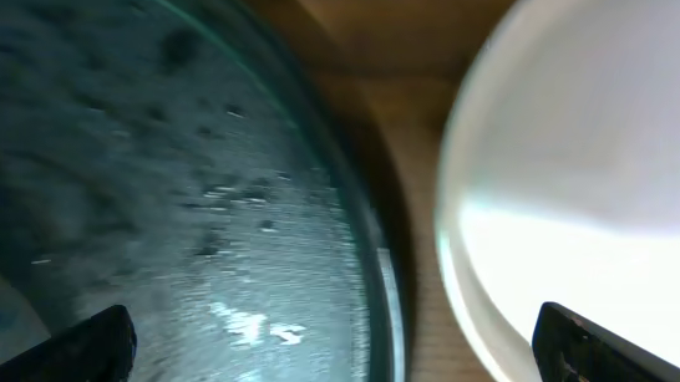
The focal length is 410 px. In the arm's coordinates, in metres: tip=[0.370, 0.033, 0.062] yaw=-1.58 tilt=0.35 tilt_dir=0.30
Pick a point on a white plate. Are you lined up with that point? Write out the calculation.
White plate: at (590, 182)
Spot straight below the gripper: (346, 259)
Offset right in the image ~ 0.091 m
Offset up in the image ~ 0.034 m
Image right, in the arm's axes = (cos(yaw), sin(yaw)) = (cos(-1.58), sin(-1.58)) = (-0.009, -1.000)
Image up, in the arm's axes = (-sin(yaw), cos(yaw)) = (1.000, -0.009)
Move = offset right * image right + offset up * image up = 0.091 * (-0.009, -1.000) + 0.034 * (1.000, -0.009) = (0.033, -0.091) m
Target = tip + move = (0.370, 0.033) + (0.033, -0.091) = (0.403, -0.058) m
Distance to move = sqrt(0.033**2 + (-0.091)**2) = 0.097 m
Lined up (within 0.02 m)? 0.097 >= 0.02, so no
